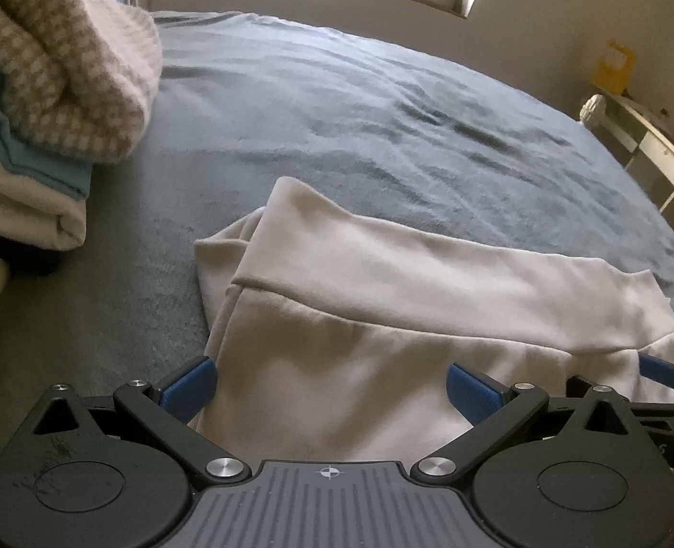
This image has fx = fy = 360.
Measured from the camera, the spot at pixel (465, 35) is 130.2 centimetres away.
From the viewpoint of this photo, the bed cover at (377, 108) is 41.3 centimetres away.
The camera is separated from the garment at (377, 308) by 18.0 centimetres.
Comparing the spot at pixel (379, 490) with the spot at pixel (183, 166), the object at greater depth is the spot at pixel (183, 166).
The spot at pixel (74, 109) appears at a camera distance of 16.8 centimetres.
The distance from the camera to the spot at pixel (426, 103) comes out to 48.8 centimetres.
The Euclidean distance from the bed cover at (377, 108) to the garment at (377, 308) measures 32.4 centimetres.
